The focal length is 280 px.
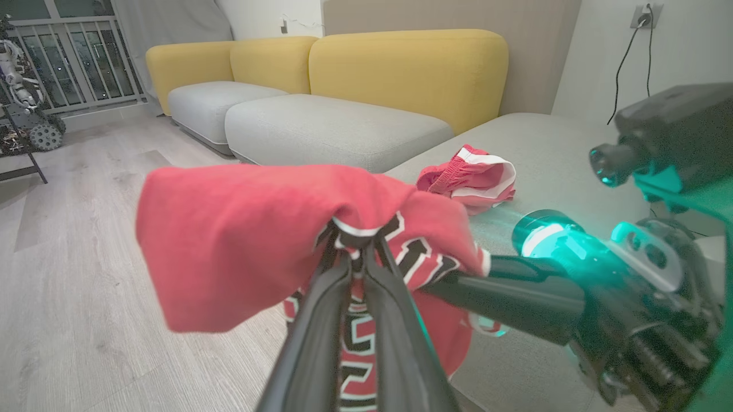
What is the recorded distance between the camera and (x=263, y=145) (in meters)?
1.34

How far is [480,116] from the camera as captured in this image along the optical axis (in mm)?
1239

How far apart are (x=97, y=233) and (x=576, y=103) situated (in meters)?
2.19

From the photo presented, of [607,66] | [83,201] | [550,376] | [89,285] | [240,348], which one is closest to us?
[550,376]

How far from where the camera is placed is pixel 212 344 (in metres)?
0.70

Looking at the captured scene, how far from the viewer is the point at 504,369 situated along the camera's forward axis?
0.41 meters

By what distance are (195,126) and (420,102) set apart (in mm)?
1597

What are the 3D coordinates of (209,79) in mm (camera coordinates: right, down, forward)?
(-1418, -1070, 2534)

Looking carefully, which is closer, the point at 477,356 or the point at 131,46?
the point at 477,356

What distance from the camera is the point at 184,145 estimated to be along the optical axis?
6.848 ft

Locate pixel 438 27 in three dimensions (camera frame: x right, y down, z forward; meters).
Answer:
(0.384, -0.870, 1.424)

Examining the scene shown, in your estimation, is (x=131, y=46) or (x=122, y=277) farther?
(x=131, y=46)

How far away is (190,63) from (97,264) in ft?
6.83

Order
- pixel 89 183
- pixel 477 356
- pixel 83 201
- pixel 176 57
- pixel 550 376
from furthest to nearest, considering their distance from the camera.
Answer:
1. pixel 176 57
2. pixel 89 183
3. pixel 83 201
4. pixel 477 356
5. pixel 550 376

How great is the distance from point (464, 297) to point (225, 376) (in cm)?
72.8

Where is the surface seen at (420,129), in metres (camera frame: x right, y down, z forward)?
(0.217, -0.260, 1.079)

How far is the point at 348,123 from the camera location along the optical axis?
1.12 metres

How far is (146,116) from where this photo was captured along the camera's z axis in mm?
2985

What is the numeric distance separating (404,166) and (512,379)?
502mm

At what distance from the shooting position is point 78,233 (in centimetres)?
114.0

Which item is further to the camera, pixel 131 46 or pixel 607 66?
pixel 131 46

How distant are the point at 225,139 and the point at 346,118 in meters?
0.97

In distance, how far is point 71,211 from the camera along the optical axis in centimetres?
129.7
